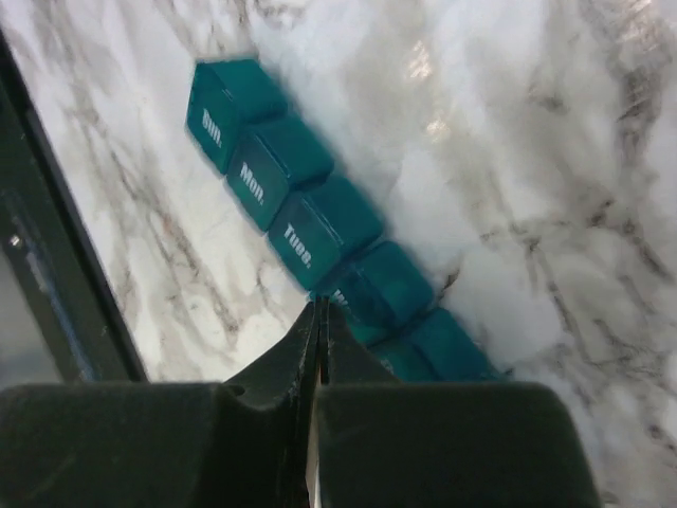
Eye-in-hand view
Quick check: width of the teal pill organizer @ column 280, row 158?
3.7 cm

